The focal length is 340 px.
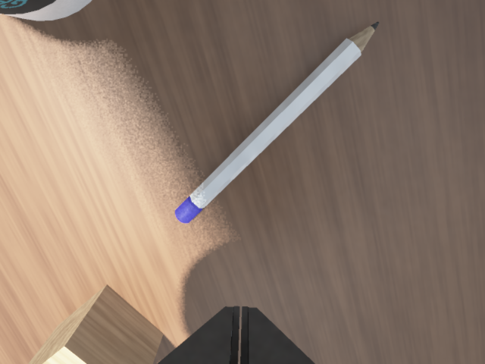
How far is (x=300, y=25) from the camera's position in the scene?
0.110m

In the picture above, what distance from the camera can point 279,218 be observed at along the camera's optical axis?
0.433ft

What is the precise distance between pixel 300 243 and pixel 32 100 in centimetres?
11.3

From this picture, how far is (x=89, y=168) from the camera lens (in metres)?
0.129

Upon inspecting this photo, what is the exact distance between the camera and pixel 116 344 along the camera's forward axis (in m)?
0.129

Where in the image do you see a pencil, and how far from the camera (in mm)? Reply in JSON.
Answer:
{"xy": [275, 123], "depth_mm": 113}

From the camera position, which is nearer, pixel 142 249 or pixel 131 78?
pixel 131 78

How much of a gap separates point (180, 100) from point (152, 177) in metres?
0.031

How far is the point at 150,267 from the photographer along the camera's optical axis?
14.2 centimetres

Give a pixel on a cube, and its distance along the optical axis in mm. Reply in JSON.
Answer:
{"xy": [101, 334], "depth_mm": 127}

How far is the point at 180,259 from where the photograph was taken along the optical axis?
0.459 ft

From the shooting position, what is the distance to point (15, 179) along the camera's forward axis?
0.430 feet

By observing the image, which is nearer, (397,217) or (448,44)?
(448,44)

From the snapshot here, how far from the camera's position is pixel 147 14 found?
11.0cm

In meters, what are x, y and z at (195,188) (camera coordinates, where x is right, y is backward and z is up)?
(-0.018, -0.129, -0.002)

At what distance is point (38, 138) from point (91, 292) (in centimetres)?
6.8

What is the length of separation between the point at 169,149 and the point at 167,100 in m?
0.018

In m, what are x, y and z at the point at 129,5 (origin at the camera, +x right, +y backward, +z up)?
(-0.037, -0.110, 0.057)

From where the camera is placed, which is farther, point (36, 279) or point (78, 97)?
point (36, 279)
